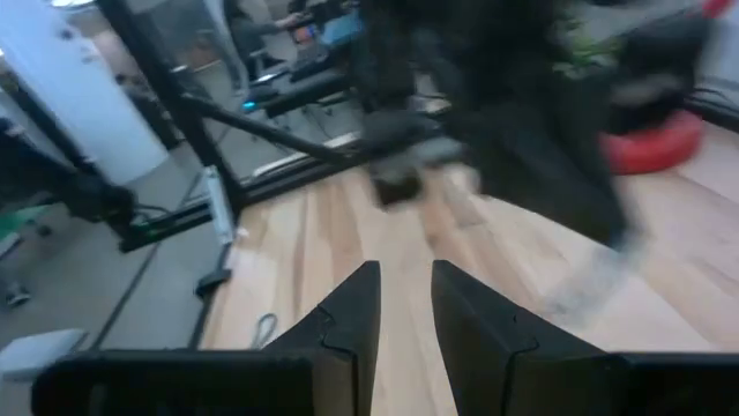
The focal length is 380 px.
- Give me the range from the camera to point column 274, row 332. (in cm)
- roughly 45.7 centimeters
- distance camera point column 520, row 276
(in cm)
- roughly 40.0 centimeters
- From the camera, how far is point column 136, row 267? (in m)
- roughly 2.496 meters
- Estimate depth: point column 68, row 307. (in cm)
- roughly 238.4 centimeters
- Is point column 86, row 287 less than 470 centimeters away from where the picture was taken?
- yes
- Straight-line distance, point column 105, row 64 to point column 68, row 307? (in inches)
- roughly 86.6 inches
